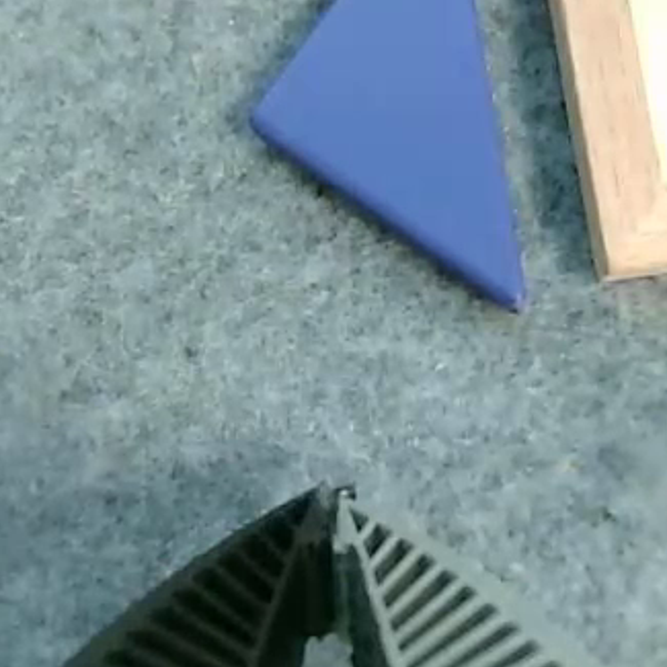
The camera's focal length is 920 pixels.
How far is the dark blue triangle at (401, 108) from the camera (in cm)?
12.8
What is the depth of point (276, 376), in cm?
13.6
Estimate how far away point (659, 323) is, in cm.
13.1
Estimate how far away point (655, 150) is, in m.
0.12
